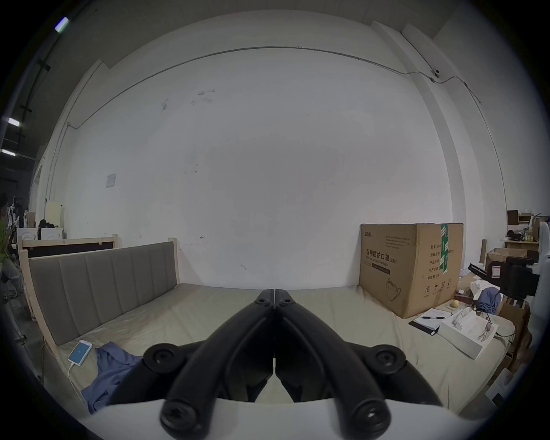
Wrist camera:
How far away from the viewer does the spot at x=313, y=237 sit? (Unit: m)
1.191
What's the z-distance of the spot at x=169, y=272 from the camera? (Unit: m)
1.038
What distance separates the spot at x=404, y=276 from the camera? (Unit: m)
0.636
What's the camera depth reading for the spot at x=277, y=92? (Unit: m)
1.240
